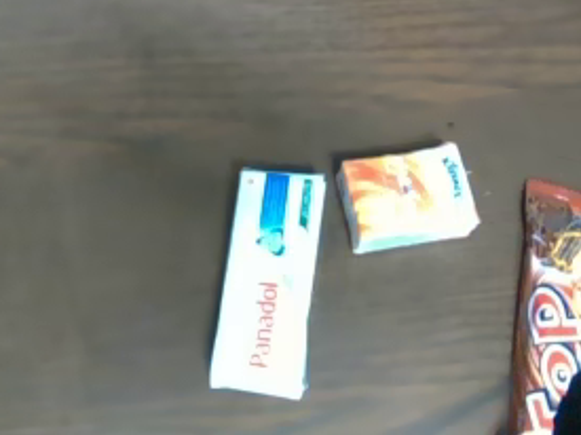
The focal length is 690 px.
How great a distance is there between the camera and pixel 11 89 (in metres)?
0.441

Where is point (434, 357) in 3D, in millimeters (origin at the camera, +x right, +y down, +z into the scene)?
(82, 80, 407)

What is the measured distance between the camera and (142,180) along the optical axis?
427 mm

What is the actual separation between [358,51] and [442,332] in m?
0.194

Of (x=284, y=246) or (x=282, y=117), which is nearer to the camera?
(x=284, y=246)

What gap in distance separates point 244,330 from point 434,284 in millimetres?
120

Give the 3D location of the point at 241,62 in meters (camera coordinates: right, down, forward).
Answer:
(-0.034, -0.106, 0.460)

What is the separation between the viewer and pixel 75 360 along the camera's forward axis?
1.279 ft

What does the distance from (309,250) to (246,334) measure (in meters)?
0.060

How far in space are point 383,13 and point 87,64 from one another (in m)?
0.209

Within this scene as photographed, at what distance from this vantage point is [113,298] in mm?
402

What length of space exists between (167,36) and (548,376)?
0.316m

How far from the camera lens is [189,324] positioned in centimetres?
40.2

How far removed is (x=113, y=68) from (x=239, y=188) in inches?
5.09

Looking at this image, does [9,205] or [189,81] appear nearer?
[9,205]

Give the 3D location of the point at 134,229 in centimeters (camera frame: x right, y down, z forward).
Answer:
(-9.6, 0.7, 41.7)

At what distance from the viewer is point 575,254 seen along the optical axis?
41.5cm

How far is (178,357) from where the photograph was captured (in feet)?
1.296

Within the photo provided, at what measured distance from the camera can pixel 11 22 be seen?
0.457 m

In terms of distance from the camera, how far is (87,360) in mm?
390

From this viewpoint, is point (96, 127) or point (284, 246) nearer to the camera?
point (284, 246)
